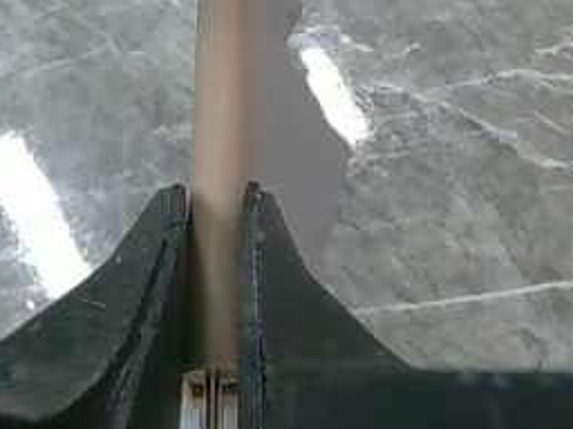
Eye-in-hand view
Q1. Is the cloth at (242,16) nearer than 20 cm to the camera or not?
[A] No
[B] Yes
A1. [B]

Q2. Estimate the distance that separates the spot at pixel (444,32) and the spot at pixel (182,14).
[A] 13.7 cm
[B] 7.8 cm
[C] 4.4 cm
A2. [A]

Q3. Please determine how far apart the cloth at (242,16) and the spot at pixel (386,302) are.
[A] 28.9 cm
[B] 16.0 cm
A3. [A]

Q4. From where the camera is, is the spot at pixel (249,41) the more distant one compared to the spot at pixel (289,347)?
[A] No
[B] Yes
A4. [B]

Q5. Q: distance between the spot at pixel (249,41) and the spot at pixel (321,3)?
[A] 59.5 cm
[B] 29.9 cm
A5. [B]

